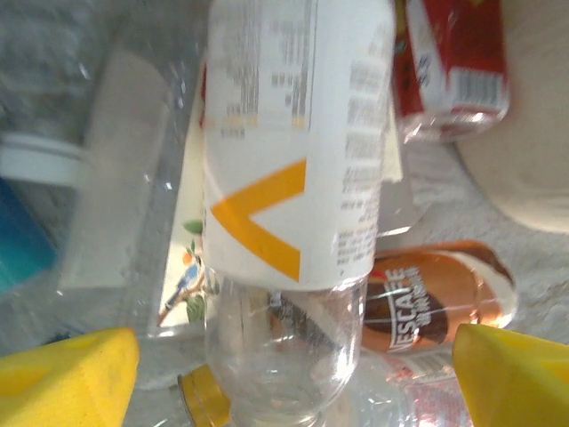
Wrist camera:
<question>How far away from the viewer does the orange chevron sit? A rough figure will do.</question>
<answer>about 11 centimeters</answer>
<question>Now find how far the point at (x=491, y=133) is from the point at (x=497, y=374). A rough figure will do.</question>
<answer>about 19 centimeters</answer>
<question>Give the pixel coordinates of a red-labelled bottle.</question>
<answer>(x=453, y=62)</answer>
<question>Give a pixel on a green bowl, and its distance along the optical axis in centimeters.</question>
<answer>I don't see a green bowl.</answer>
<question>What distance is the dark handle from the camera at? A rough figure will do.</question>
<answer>This image doesn't seem to have a dark handle in it.</answer>
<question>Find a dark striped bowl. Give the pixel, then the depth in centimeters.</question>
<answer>I can't tell, because I don't see any dark striped bowl.</answer>
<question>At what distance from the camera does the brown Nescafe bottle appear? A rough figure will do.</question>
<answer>about 18 centimeters</answer>
